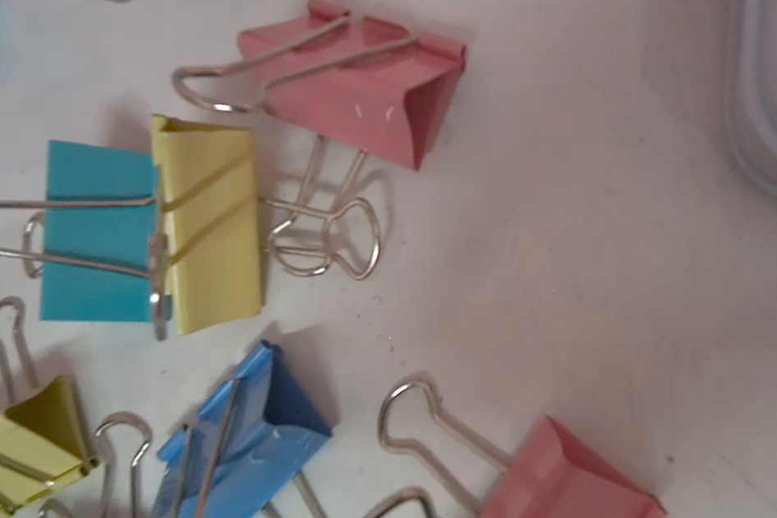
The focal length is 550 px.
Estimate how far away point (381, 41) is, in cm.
14.7
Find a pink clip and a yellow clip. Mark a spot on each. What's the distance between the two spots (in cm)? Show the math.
Pink clip: pixel (376, 100), depth ~ 13.8 cm
Yellow clip: pixel (200, 152), depth ~ 15.0 cm
Gap across the image ~ 5.0 cm
Depth gap = 15.0 - 13.8 = 1.2 cm
Distance = sqrt(gap across the image**2 + depth gap**2) = sqrt(5.0**2 + 1.2**2) = 5.1 cm
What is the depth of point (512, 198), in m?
0.15
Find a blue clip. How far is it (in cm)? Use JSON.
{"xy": [277, 437], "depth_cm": 14.7}
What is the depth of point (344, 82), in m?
0.14
